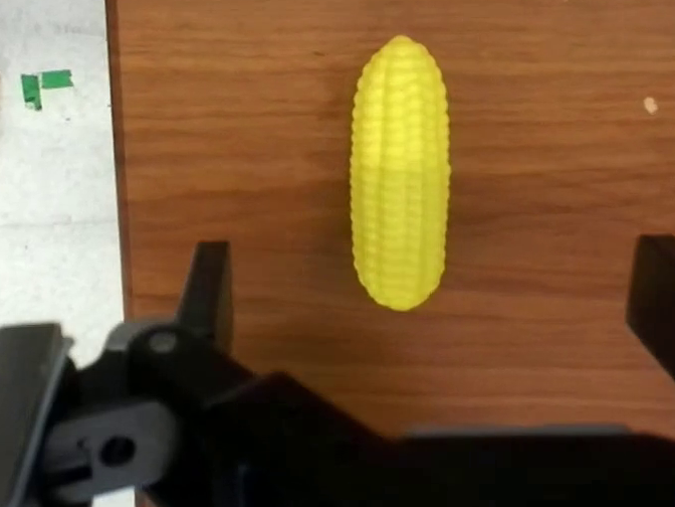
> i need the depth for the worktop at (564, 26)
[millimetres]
about 259 millimetres
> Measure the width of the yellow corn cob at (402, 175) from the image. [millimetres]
about 32 millimetres
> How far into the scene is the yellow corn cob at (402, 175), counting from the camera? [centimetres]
about 22.7 centimetres
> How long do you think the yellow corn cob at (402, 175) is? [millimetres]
about 89 millimetres
